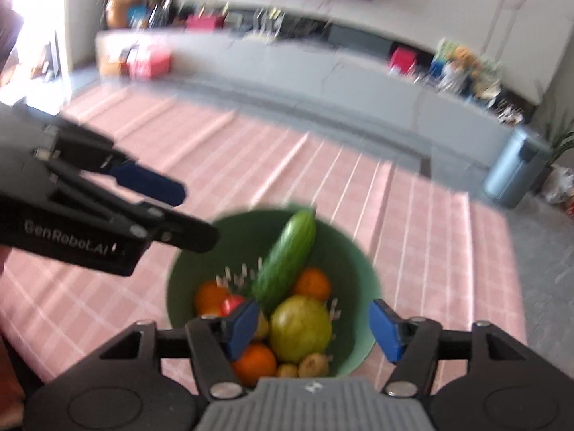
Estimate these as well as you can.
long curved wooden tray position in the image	not visible
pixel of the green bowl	(351, 260)
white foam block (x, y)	no white foam block in this image
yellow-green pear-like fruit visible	1
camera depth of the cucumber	11.3 inches
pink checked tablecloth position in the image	(419, 220)
